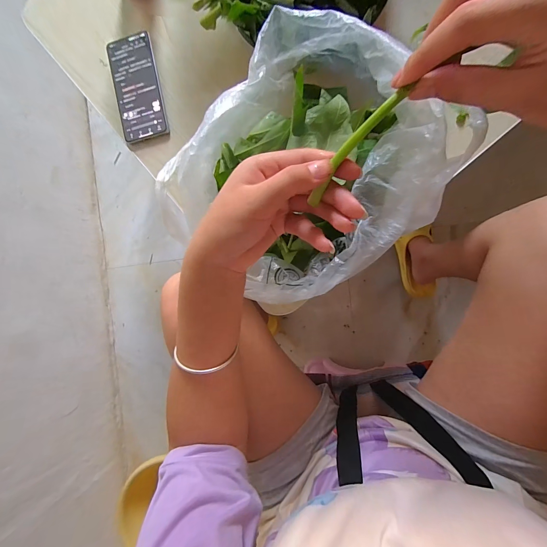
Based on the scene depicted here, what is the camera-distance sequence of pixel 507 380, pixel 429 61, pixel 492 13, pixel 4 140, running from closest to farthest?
pixel 492 13 → pixel 429 61 → pixel 507 380 → pixel 4 140

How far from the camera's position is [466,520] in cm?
22.4

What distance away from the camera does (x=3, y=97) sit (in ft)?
2.37

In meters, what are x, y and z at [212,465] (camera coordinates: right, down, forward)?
(-0.062, 0.193, 0.284)

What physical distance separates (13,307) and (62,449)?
367 mm

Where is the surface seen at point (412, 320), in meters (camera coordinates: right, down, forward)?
(0.390, 0.131, 0.791)

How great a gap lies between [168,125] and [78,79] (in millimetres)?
186

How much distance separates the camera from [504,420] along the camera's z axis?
0.33 meters

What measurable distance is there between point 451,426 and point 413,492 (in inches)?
6.20

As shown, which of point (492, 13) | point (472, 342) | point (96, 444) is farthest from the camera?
point (96, 444)

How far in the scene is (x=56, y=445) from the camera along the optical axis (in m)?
0.68

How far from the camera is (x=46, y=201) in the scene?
78.6 centimetres

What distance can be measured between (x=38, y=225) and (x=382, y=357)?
101.9cm

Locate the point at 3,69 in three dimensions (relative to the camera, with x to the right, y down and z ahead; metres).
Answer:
(-0.691, -0.522, 0.719)

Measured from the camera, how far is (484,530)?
0.21m

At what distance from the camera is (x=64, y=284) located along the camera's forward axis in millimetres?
791

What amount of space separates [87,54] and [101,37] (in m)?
0.04

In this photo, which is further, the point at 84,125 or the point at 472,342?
the point at 84,125

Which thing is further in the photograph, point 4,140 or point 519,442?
point 4,140

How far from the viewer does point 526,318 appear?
1.004ft

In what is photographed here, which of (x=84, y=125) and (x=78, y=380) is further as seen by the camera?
(x=84, y=125)

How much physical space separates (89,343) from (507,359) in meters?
0.96

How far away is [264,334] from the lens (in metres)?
0.39
